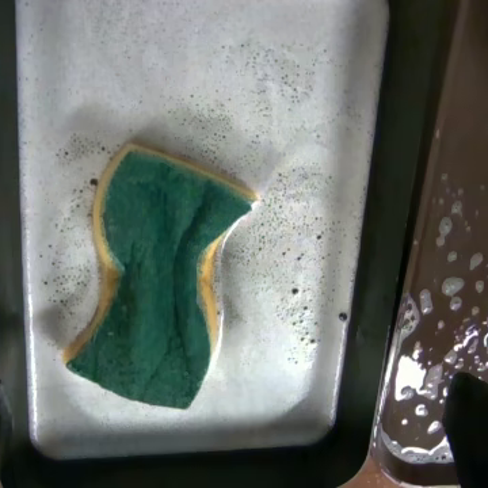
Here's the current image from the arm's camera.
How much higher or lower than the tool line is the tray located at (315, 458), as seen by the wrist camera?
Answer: 17.2 cm down
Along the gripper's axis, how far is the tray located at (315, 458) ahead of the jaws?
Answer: 11.9 cm
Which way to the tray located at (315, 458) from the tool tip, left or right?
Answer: right
